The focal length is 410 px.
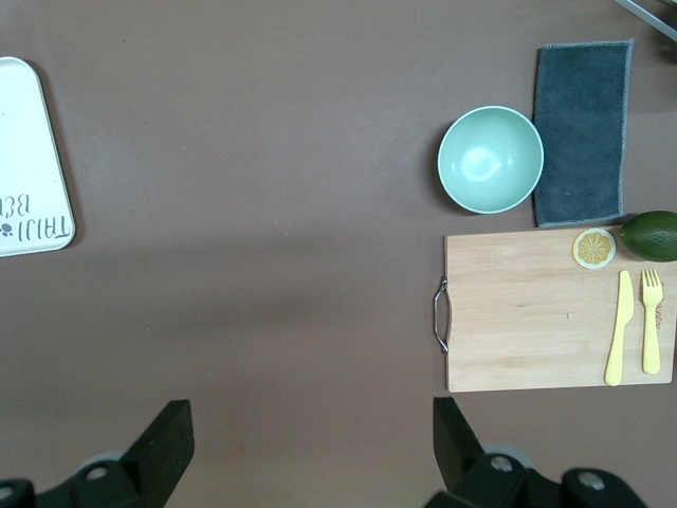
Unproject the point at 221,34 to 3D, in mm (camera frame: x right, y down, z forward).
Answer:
(-159, -295, 541)

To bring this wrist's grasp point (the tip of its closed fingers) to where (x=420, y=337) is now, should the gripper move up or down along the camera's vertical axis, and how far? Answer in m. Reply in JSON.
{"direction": "down", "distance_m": 0.061}

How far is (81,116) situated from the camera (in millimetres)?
564

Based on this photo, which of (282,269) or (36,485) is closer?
(282,269)

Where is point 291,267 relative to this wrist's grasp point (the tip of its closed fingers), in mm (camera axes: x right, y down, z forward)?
(-61, -43, 429)

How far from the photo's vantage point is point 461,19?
1.749 ft

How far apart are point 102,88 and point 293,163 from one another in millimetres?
281

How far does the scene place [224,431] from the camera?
639 mm

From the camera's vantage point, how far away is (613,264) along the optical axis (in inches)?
22.50

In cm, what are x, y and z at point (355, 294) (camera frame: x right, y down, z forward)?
(2.2, 5.7, 59.8)

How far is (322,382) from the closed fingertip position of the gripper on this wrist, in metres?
0.477

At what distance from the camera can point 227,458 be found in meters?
0.647

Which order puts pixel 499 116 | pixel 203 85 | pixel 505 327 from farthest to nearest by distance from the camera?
pixel 505 327 > pixel 203 85 > pixel 499 116

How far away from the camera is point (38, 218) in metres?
0.585

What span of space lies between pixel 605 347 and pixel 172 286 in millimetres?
640

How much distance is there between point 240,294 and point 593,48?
23.08 inches

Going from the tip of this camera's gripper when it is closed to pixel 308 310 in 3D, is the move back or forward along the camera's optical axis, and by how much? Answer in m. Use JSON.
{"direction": "forward", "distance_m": 0.440}

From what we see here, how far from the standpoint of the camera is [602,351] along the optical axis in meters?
0.594

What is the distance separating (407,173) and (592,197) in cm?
26.0

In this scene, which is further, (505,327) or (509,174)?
(505,327)

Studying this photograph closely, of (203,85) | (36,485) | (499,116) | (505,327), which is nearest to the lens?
(499,116)

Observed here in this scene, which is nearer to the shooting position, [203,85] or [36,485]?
[203,85]

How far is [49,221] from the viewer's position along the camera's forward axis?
1.922ft

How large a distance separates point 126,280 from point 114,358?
12.5cm

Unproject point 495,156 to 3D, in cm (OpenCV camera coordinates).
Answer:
(20.9, -13.4, 55.1)

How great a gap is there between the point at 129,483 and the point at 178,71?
0.568 metres

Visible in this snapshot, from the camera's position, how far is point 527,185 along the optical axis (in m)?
0.524
